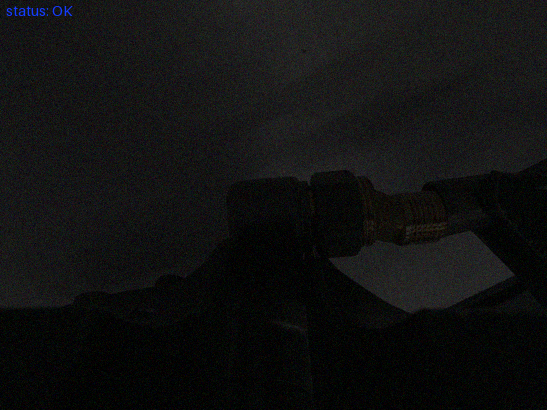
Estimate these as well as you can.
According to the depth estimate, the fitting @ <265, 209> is 0.116 m from the camera.
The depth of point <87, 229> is 0.172 m.
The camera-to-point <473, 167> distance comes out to 0.215 m.
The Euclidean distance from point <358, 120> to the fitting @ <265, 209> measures 0.086 m.
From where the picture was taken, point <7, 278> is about 0.178 m away.
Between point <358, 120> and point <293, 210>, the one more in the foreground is point <293, 210>.
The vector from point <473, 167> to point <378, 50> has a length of 0.112 m.
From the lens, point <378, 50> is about 0.153 m away.
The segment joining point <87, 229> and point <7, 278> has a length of 0.054 m.
